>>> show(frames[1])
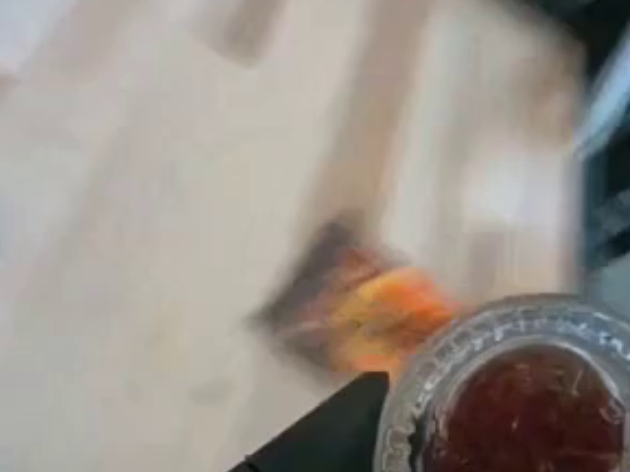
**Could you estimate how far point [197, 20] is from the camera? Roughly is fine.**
about 40 cm

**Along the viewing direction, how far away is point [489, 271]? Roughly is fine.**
about 42 cm

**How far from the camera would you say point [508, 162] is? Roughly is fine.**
about 47 cm

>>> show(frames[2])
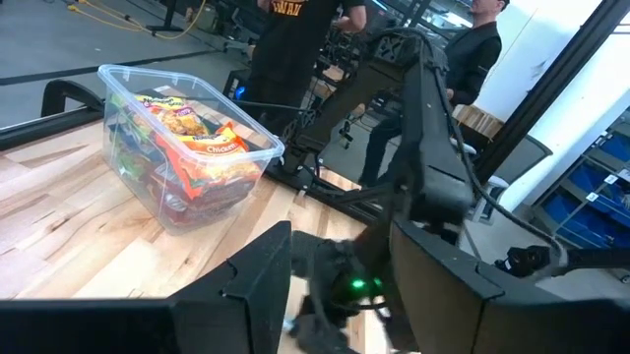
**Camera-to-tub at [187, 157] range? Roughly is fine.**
about 38 cm

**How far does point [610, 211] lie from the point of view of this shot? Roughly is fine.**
about 413 cm

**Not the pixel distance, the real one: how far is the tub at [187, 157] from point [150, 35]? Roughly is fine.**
about 437 cm

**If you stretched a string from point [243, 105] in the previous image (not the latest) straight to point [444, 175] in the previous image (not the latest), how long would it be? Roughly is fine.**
about 13 cm

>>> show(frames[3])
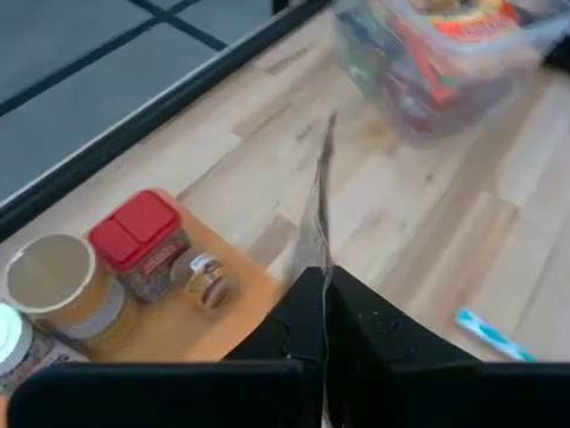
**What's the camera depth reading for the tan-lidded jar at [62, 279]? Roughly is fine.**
about 26 cm

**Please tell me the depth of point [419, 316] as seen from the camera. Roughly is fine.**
about 36 cm

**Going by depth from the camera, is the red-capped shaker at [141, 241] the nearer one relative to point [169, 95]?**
yes

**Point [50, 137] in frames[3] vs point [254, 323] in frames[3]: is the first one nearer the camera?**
no

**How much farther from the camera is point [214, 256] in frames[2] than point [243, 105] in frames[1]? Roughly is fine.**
8 cm

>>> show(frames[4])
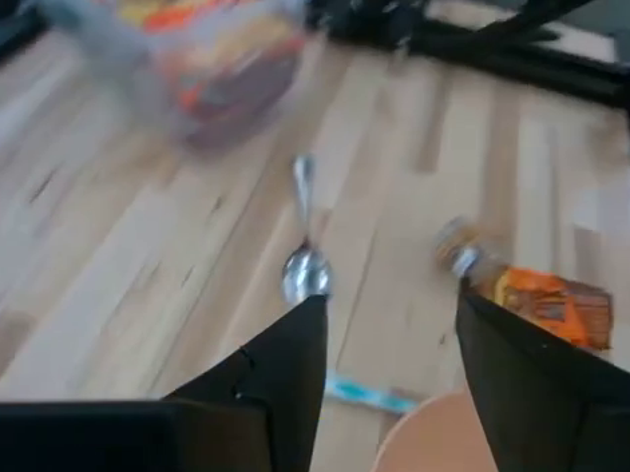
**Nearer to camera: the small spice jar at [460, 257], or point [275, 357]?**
point [275, 357]

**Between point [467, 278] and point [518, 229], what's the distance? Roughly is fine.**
about 10 cm

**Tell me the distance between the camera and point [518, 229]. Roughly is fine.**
about 41 cm

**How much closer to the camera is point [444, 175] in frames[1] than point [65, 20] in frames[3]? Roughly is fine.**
168 cm

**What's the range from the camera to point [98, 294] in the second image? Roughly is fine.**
about 35 cm

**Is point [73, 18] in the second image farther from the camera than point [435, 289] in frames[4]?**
yes

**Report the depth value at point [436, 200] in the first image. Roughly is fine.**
about 42 cm

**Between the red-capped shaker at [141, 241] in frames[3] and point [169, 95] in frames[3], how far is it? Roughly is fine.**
about 26 cm

